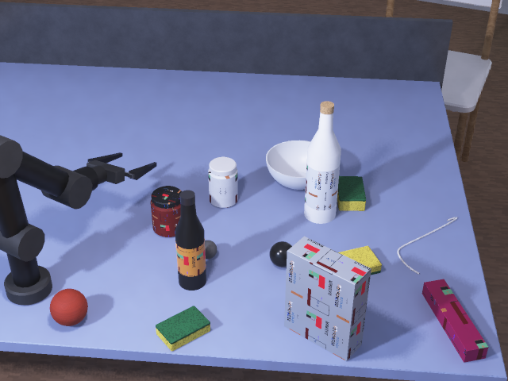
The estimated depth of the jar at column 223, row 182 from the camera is 1.80 m.
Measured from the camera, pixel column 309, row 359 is 1.46 m away.
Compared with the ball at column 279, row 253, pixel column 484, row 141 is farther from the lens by 1.60 m.
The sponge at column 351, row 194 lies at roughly 1.84 m from the camera.
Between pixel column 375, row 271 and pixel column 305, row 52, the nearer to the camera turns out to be pixel column 375, row 271.
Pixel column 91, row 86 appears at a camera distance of 2.35 m.
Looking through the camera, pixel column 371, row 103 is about 2.27 m away.
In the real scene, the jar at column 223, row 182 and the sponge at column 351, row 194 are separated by 0.31 m, point to point.
